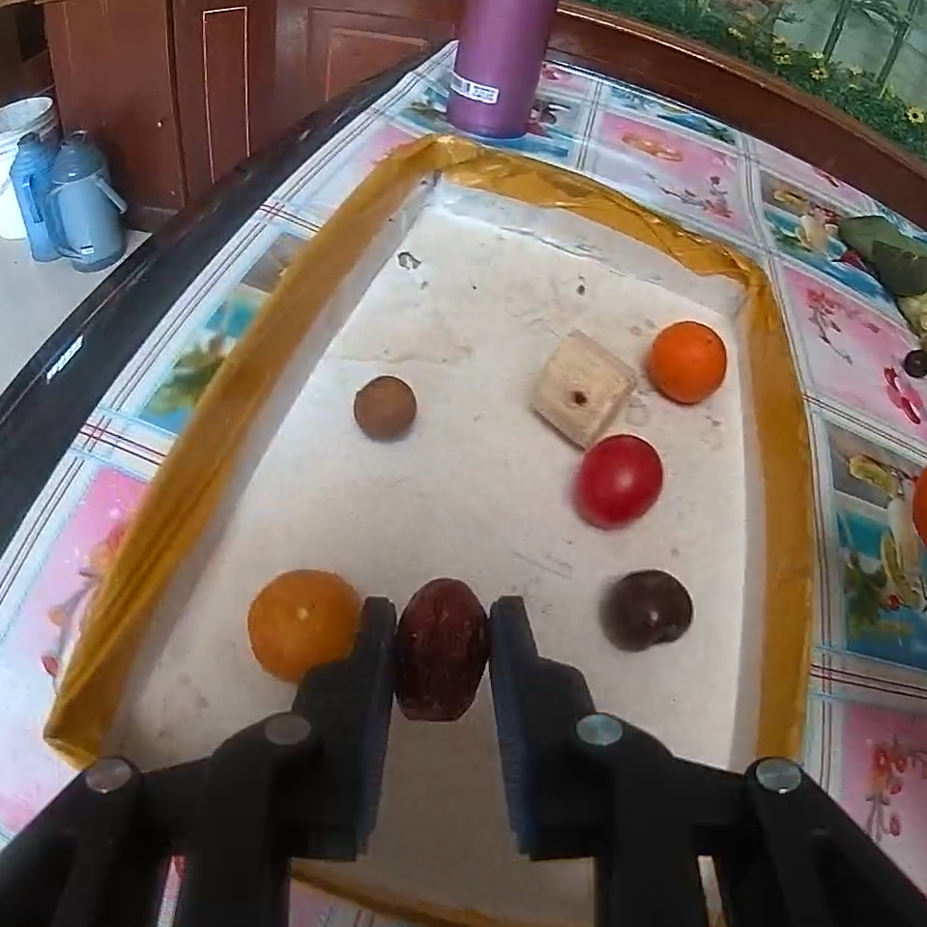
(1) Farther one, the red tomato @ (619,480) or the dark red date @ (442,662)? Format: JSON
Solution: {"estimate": "red tomato"}
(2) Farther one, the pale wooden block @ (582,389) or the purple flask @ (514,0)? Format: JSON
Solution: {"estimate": "purple flask"}
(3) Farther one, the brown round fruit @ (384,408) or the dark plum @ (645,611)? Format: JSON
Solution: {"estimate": "brown round fruit"}
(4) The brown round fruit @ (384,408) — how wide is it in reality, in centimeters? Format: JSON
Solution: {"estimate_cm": 2.2}
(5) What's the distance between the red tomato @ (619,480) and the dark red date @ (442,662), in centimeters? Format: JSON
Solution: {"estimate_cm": 10.2}
